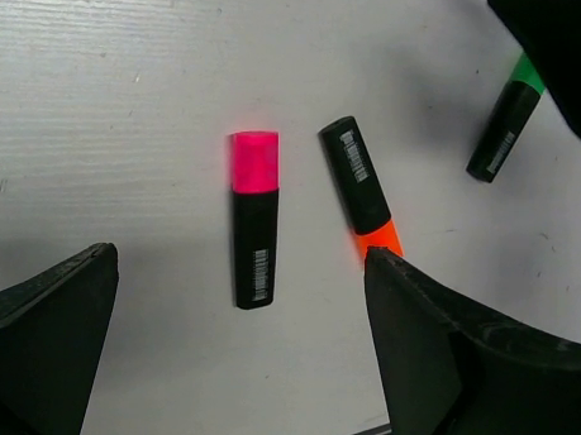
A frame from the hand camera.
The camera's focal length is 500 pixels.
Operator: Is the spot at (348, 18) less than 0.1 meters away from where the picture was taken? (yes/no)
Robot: No.
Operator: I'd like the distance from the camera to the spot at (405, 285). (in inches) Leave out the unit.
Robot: 4.4
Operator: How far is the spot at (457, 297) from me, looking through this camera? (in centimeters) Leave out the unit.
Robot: 10.3
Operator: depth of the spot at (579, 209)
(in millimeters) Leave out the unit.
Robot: 459
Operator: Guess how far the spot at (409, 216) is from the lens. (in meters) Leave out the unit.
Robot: 0.358
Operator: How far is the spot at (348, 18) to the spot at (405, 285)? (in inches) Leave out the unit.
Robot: 8.9
